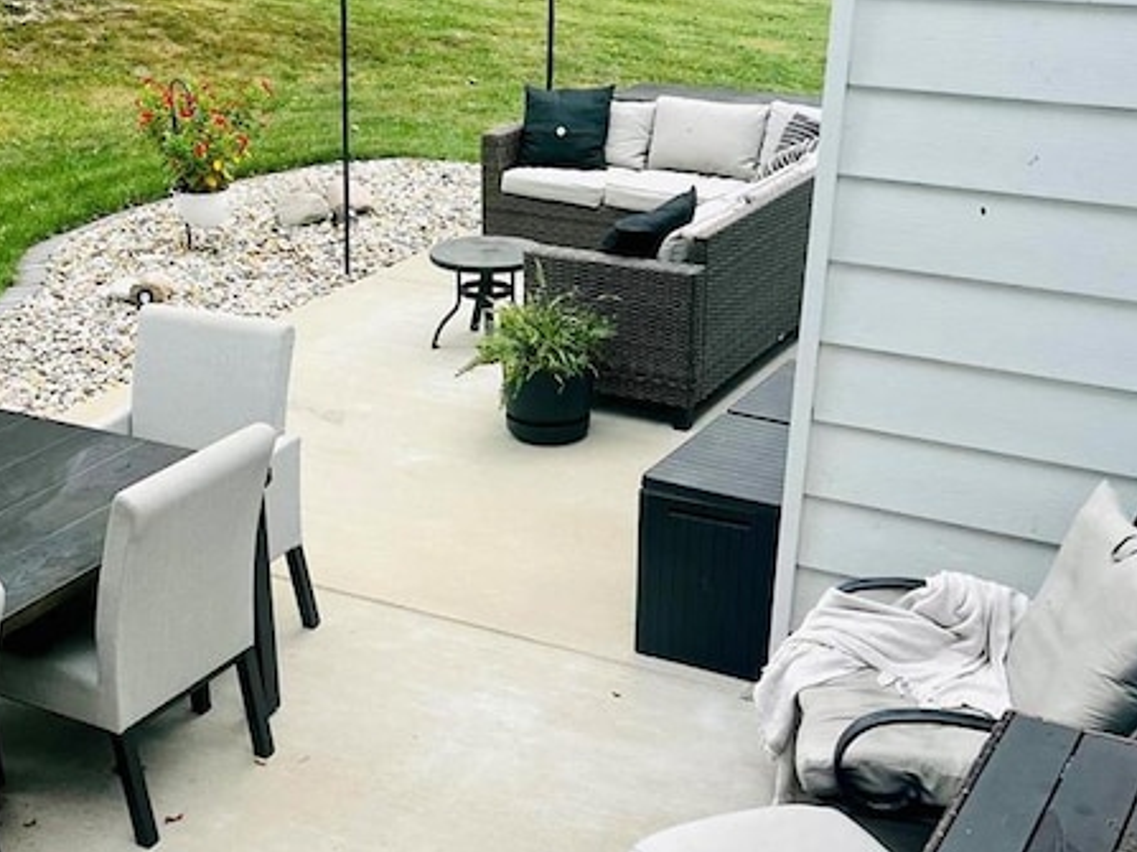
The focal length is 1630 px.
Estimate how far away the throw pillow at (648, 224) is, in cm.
659.0
